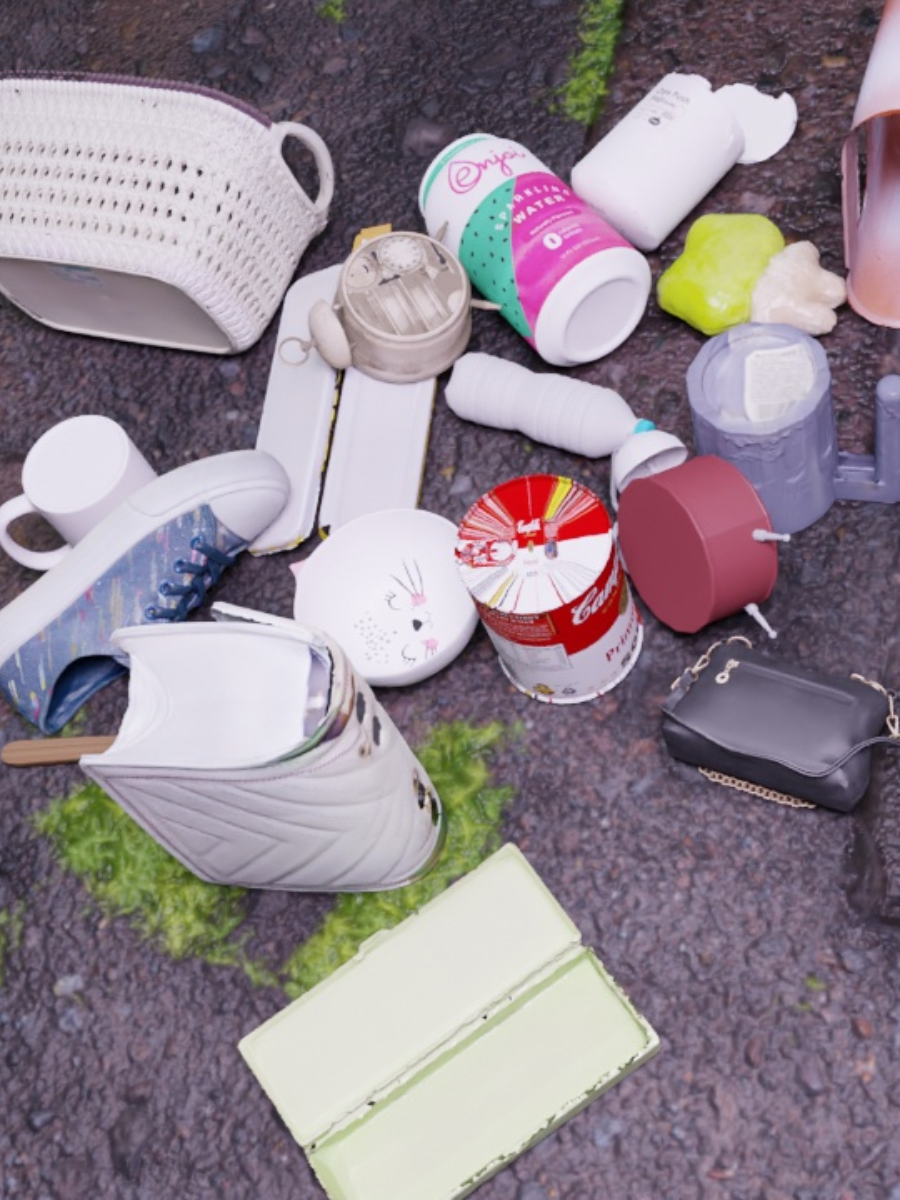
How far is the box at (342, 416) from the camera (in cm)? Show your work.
Edges: (334, 266), (289, 550)
True size ≈ 19.0 cm
Size in pixels = sqrt((334 - 289)^2 + (550 - 266)^2) = 288 px
Focal length ≈ 1530 px
Distance from the camera = focal length * true size / size in pixels = 1530 * 19.0 / 288 = 100.9 cm
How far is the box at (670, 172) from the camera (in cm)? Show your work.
Edges: (789, 94), (636, 248)
True size ≈ 14.5 cm
Size in pixels = sqrt((789 - 636)^2 + (248 - 94)^2) = 217 px
Distance from the camera = focal length * true size / size in pixels = 1530 * 14.5 / 217 = 102.2 cm
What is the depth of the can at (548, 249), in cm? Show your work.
Edges: (440, 152), (626, 339)
True size ≈ 17.4 cm
Size in pixels = sqrt((626 - 440)^2 + (339 - 152)^2) = 264 px
Distance from the camera = focal length * true size / size in pixels = 1530 * 17.4 / 264 = 100.8 cm
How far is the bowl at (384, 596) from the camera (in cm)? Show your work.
Edges: (293, 608), (477, 609)
True size ≈ 11.1 cm
Size in pixels = sqrt((477 - 293)^2 + (609 - 608)^2) = 184 px
Distance from the camera = focal length * true size / size in pixels = 1530 * 11.1 / 184 = 92.3 cm
